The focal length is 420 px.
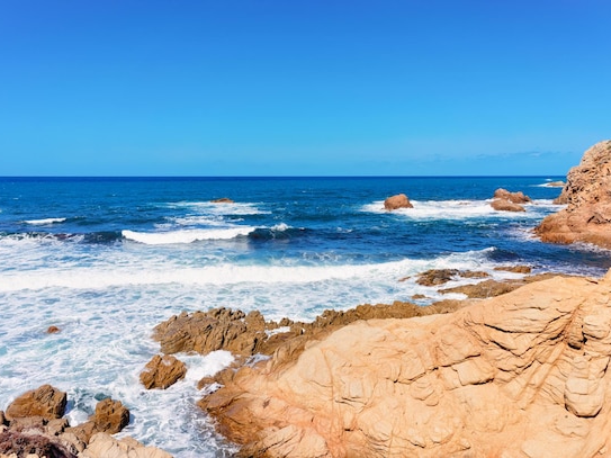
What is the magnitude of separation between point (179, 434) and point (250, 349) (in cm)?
370

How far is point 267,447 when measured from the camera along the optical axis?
8.05 meters

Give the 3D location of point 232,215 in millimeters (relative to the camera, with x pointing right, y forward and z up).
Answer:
(-8220, 47455, 1504)

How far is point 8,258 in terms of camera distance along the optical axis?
24134 millimetres

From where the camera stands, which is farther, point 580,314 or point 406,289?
point 406,289

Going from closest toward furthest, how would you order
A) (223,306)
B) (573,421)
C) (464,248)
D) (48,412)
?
(573,421)
(48,412)
(223,306)
(464,248)

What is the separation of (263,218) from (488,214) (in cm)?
2598

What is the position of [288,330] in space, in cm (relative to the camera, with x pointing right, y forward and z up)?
(-55, 1370, -328)

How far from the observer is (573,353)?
7.58 m

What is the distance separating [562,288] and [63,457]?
8909 mm

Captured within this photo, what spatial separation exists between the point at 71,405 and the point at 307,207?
4816cm

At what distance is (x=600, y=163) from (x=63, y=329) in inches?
1496

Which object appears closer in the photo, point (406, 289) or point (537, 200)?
point (406, 289)

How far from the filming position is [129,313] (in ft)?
51.5

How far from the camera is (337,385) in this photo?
8.59 m

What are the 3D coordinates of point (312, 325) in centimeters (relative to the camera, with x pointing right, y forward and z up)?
(21, 1368, -313)

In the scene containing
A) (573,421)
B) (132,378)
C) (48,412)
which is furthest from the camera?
(132,378)

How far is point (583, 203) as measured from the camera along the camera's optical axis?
32014 millimetres

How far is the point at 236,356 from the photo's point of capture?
478 inches

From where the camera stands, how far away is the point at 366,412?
8.16 metres

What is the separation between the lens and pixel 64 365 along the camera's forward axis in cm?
1175

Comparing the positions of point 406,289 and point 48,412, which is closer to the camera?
point 48,412

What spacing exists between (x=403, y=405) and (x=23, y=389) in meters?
9.18
